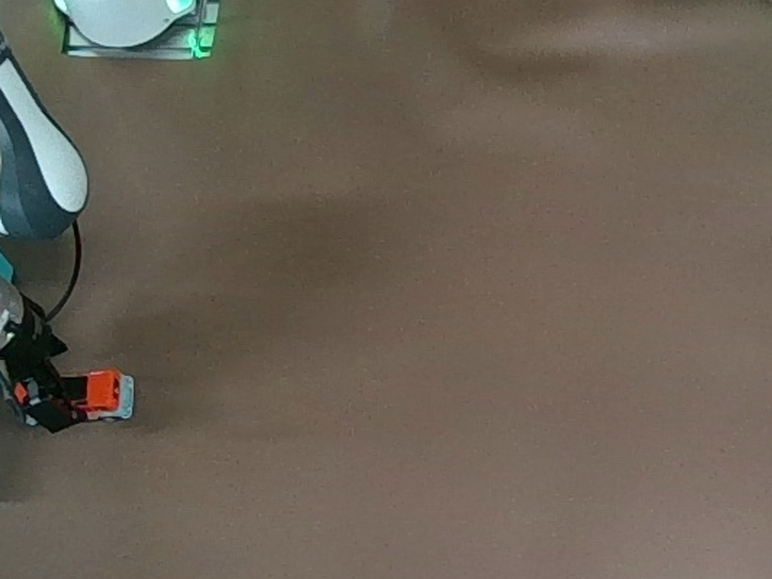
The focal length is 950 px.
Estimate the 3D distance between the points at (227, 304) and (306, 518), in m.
0.285
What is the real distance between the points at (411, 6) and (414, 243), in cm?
34.2
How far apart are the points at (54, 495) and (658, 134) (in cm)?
84.4
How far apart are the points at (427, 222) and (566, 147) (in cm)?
20.5
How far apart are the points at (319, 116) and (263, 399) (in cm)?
38.5
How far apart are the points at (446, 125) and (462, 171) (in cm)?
7.0
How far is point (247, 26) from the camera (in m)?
1.262
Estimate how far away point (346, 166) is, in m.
1.198
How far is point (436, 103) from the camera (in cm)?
121.6
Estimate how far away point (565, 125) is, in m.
1.207
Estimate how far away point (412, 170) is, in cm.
119.6
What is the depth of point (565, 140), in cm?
120.6
